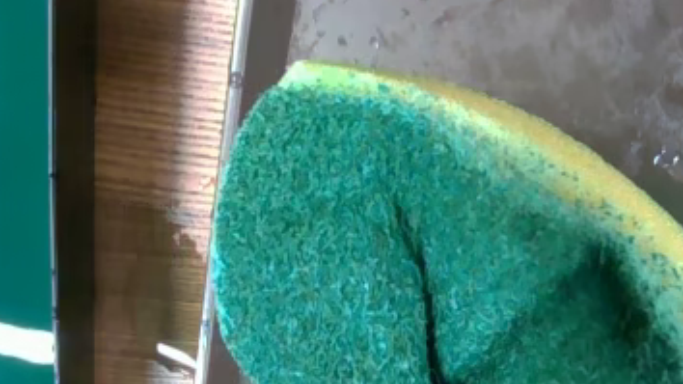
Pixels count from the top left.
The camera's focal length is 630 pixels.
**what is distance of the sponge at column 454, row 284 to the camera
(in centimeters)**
Around 7.9 centimeters.

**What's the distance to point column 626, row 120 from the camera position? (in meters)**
0.188 meters.

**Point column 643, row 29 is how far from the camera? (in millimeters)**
Depth: 180 millimeters.

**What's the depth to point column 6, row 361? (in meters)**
0.225 meters from the camera.

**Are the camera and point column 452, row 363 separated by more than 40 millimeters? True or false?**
true

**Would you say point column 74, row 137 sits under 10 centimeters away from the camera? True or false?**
false

